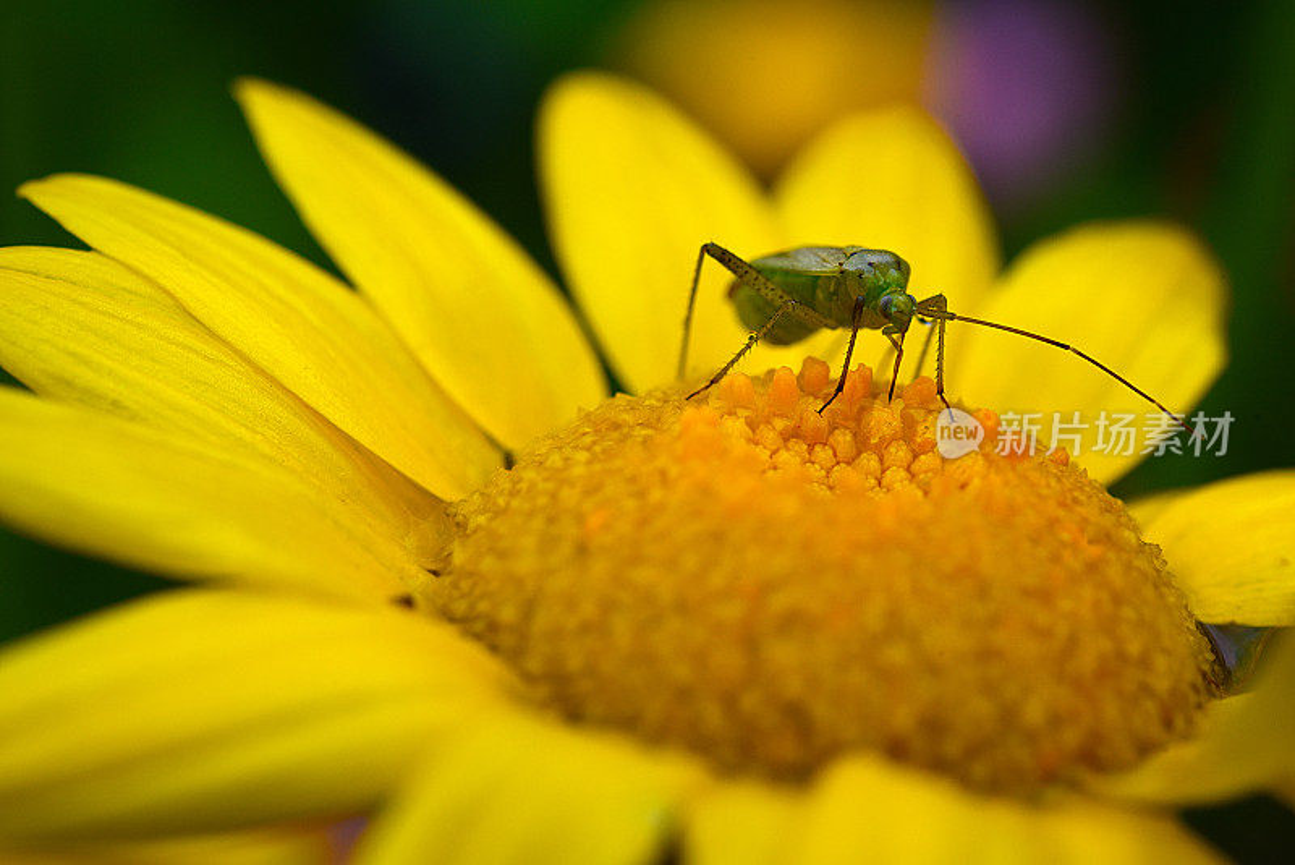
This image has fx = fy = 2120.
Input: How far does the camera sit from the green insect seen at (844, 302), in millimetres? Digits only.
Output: 55
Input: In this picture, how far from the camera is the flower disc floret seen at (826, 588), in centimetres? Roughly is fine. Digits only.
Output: 4
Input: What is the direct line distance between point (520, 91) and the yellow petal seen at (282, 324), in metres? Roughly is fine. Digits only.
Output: 0.02
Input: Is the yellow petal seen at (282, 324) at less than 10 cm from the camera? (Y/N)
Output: Y
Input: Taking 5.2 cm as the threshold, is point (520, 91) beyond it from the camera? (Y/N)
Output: Y
